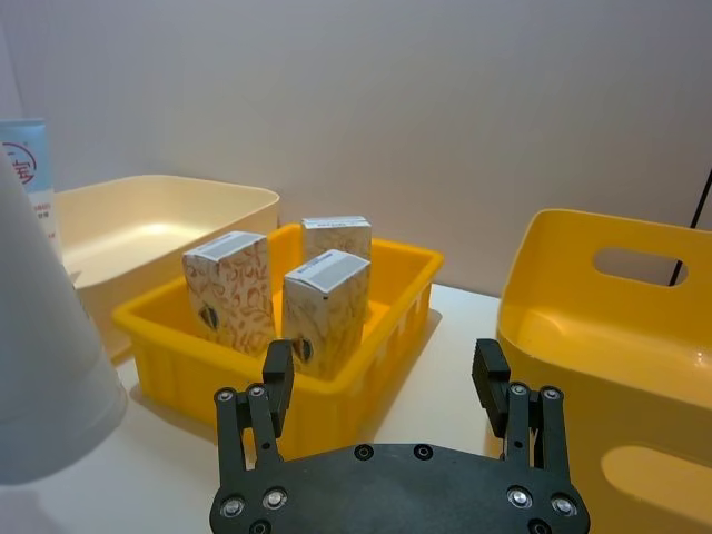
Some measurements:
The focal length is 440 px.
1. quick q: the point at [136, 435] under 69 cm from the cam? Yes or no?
yes
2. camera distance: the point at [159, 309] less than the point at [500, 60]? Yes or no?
yes
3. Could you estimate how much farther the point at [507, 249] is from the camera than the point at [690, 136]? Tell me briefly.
Around 10.2 cm, I think.
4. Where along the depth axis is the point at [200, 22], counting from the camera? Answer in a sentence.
The point at [200, 22] sits about 54.0 cm away.
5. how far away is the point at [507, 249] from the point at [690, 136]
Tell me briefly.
roughly 19.1 cm
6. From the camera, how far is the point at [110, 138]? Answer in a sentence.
I'd estimate 67.8 cm.
